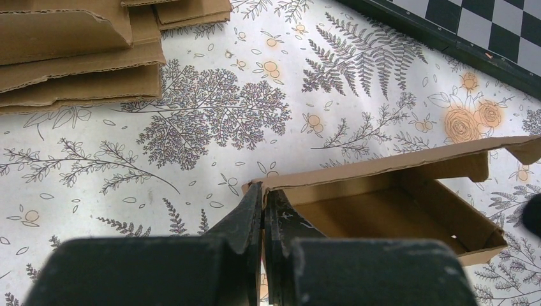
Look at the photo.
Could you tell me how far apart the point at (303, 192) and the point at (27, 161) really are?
About 194 millimeters, straight-line.

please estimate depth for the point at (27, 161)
Looks like 183 millimeters.

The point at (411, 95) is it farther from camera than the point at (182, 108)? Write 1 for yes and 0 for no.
1

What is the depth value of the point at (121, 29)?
Roughly 184 millimeters.

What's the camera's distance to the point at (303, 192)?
215 millimeters, roughly.

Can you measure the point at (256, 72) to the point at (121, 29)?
roughly 103 millimeters

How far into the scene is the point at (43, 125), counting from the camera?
Around 190 millimeters.

